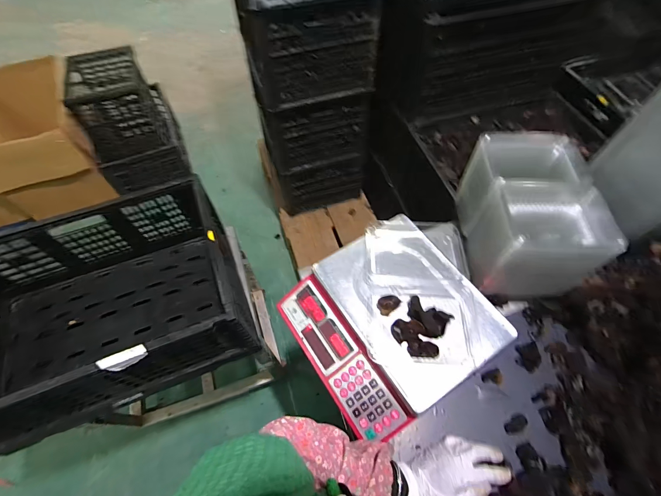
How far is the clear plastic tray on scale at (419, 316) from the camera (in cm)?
58.1
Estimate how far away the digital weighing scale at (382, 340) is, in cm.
58.8
